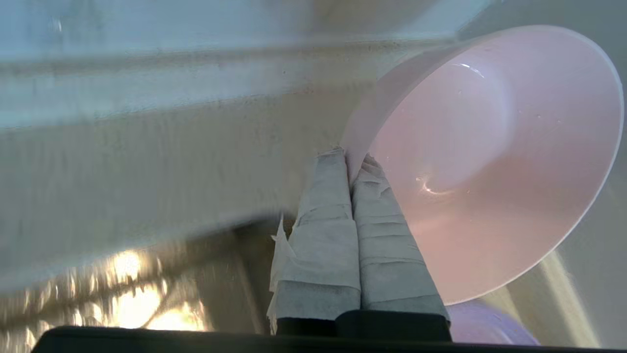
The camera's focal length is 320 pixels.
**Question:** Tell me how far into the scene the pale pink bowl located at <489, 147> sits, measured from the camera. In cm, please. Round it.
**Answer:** The camera sees the pale pink bowl located at <489, 147> at a depth of 18 centimetres.

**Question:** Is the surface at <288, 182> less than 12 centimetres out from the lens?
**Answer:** No

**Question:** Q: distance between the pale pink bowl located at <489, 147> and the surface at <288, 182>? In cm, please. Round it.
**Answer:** The real-world distance between the pale pink bowl located at <489, 147> and the surface at <288, 182> is approximately 14 centimetres.

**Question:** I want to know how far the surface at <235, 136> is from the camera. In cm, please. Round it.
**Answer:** The surface at <235, 136> lies at roughly 25 centimetres from the camera.

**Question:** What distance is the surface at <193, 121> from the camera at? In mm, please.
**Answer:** The surface at <193, 121> lies at roughly 235 millimetres from the camera.

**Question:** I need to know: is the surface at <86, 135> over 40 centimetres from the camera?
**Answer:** No

